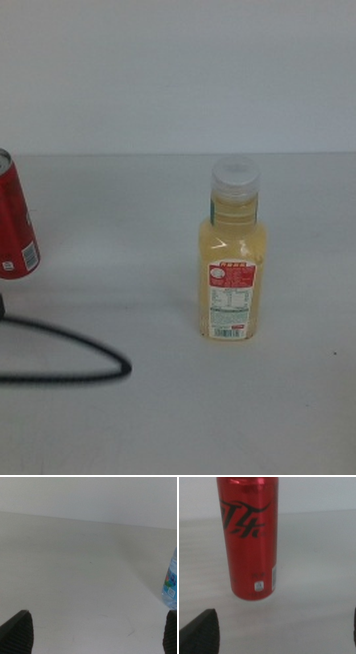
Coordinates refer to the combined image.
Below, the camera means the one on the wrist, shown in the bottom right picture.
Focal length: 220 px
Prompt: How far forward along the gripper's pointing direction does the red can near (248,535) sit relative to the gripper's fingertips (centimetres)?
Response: 10.9 cm

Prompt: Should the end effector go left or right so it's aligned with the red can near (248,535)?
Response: left

